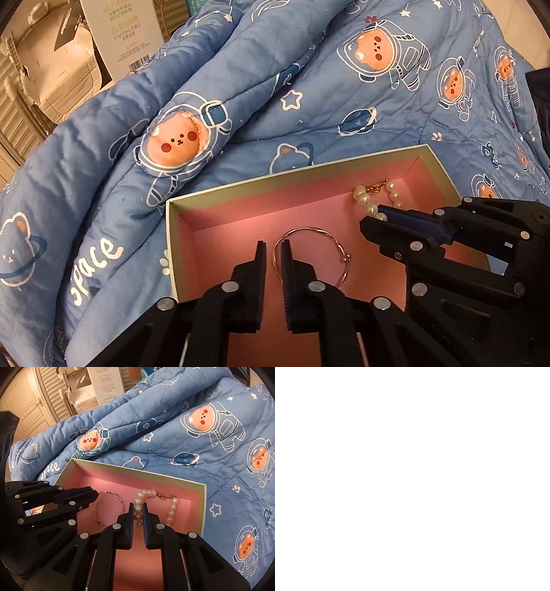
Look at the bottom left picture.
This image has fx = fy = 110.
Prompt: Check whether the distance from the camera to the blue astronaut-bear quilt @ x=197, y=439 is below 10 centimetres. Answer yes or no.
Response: no

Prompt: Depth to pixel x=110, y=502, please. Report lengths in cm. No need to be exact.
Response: 15 centimetres

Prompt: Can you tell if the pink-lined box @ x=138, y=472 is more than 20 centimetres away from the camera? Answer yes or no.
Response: no

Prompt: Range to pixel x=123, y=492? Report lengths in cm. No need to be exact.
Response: 16 centimetres

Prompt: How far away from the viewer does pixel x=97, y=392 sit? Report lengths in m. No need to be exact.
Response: 0.29 metres

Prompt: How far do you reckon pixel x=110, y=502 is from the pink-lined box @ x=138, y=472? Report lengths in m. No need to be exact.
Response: 0.07 metres

